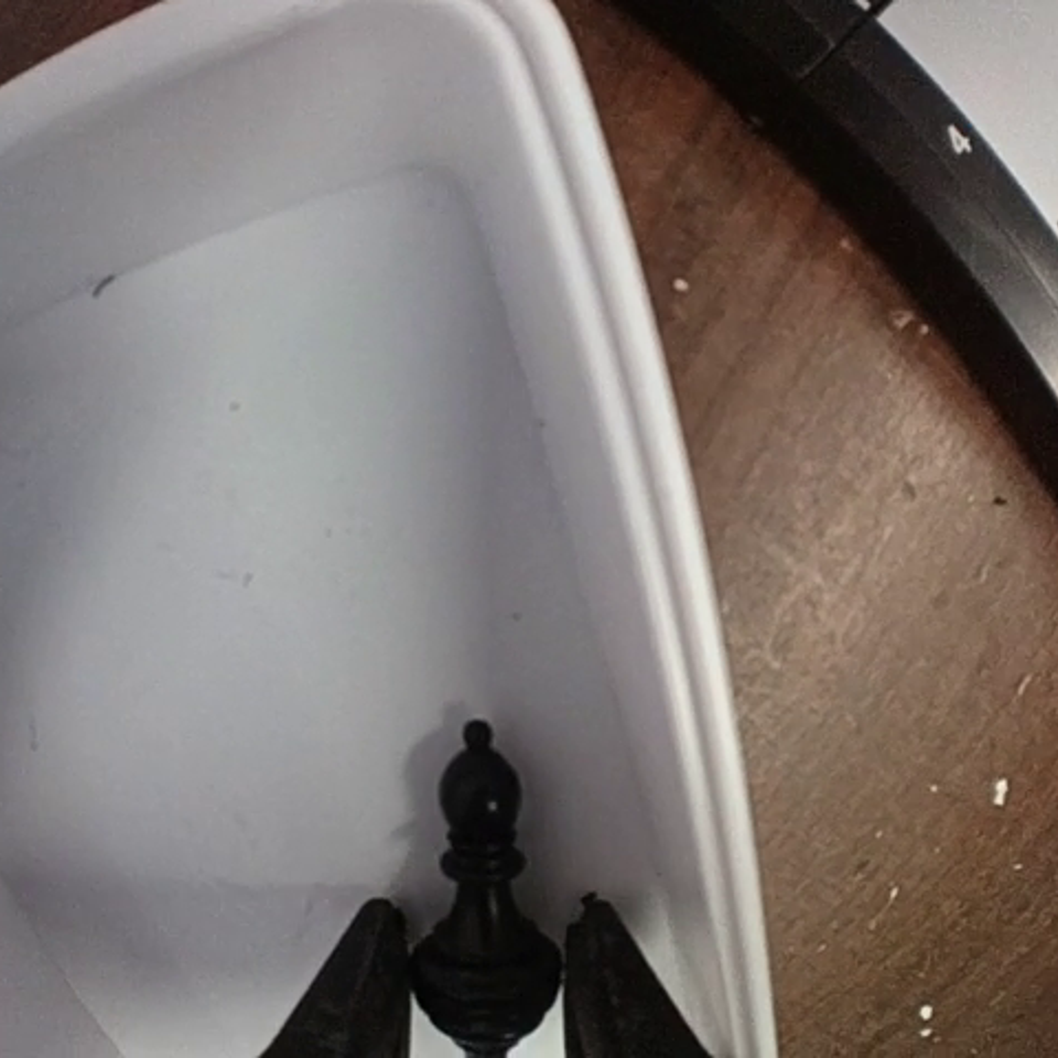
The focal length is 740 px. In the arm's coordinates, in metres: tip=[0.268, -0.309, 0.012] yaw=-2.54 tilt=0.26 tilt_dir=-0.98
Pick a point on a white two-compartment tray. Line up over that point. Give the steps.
White two-compartment tray: at (219, 450)
Going straight down, the gripper lands at: (488, 934)
Gap right in the image ~ -0.031 m
Gap up in the image ~ 0.065 m
Image right, in the arm's axes = (cos(yaw), sin(yaw)) = (cos(-2.54), sin(-2.54)) = (-0.824, -0.566)
Image up, in the arm's axes = (-sin(yaw), cos(yaw)) = (0.566, -0.824)
Move = gap right * image right + gap up * image up = -0.031 * (-0.824, -0.566) + 0.065 * (0.566, -0.824) = (0.062, -0.036) m
Goal = tip + move = (0.268, -0.309) + (0.062, -0.036) = (0.330, -0.345) m
Distance to move = sqrt(0.062**2 + (-0.036)**2) = 0.072 m
Lined up before the move (within 0.02 m)? 0.072 >= 0.02, so no
